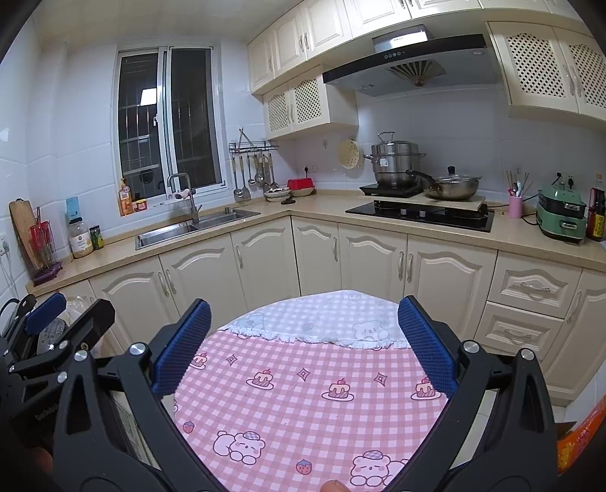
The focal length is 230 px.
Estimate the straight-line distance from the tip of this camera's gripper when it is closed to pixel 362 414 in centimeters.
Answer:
30.4

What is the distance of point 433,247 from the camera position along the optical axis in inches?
33.60

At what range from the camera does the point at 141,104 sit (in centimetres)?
128.0

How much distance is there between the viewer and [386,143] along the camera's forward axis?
1119mm

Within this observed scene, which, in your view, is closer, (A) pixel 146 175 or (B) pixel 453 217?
(B) pixel 453 217

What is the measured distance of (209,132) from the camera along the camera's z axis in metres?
1.70

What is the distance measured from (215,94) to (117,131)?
868mm

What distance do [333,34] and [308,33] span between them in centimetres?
23.7

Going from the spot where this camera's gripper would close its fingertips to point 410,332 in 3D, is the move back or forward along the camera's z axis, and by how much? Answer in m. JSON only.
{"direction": "back", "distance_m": 0.031}

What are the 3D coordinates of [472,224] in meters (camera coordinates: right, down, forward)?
(0.717, -0.039, 0.812)

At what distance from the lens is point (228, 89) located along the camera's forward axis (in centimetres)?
163.0

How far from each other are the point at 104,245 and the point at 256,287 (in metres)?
1.16

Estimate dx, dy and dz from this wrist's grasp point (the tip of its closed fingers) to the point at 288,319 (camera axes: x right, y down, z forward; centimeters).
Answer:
(-4.2, 17.9, 42.6)

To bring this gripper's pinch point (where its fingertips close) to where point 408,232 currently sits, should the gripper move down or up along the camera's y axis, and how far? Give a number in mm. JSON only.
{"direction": "up", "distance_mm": 43}

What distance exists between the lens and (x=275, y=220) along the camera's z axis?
57.58 inches

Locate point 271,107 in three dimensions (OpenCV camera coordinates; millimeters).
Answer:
(-286, -1085, 1796)

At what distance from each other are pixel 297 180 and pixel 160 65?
1616 mm

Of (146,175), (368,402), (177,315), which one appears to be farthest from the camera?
(146,175)

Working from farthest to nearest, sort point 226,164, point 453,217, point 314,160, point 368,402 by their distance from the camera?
point 314,160
point 226,164
point 453,217
point 368,402

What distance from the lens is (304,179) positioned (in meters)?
2.00

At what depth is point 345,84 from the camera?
1139mm

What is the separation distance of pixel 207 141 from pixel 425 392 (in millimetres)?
2029

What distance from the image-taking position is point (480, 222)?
0.82m

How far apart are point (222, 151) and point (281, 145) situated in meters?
0.56

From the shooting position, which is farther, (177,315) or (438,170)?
(438,170)

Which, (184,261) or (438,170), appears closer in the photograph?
(184,261)

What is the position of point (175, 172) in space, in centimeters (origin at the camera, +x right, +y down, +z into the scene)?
(-100.7, -47.3, 157.5)
